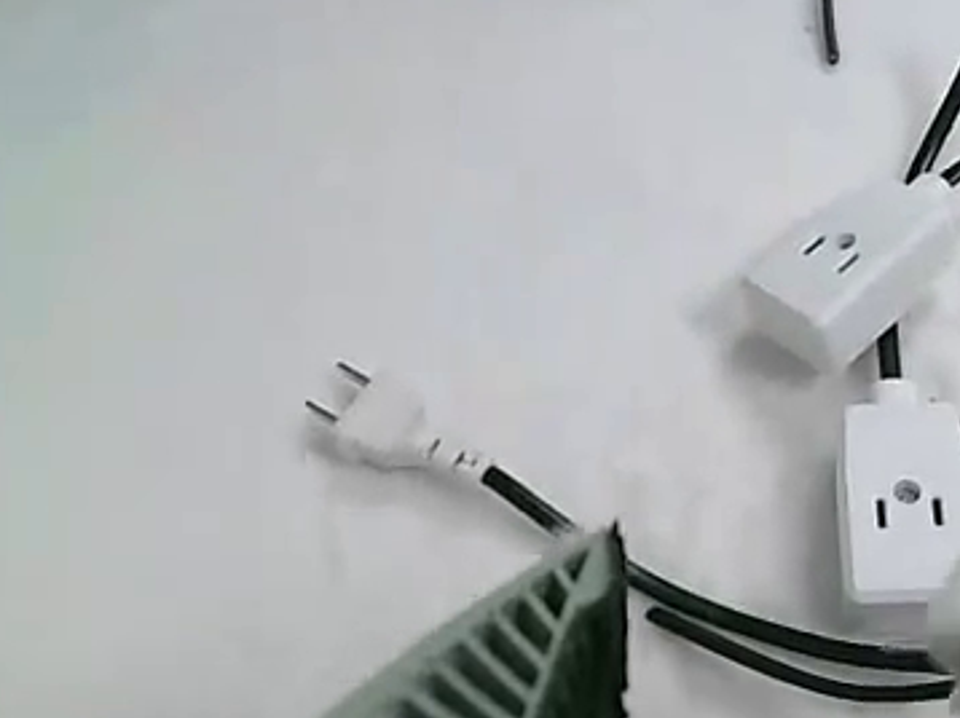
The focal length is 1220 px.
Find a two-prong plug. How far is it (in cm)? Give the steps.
Location: (379, 432)
Edge pixels: (388, 468), (410, 385)
Size in the image = sqrt((410 - 388)**2 + (468 - 385)**2) = 86 px
True size ~ 1.9 cm
Depth = focal length * true size / size in the image = 1220 * 1.9 / 86 = 27.0 cm
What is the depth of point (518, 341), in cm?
27.4
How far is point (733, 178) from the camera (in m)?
0.29
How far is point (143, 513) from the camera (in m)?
0.27
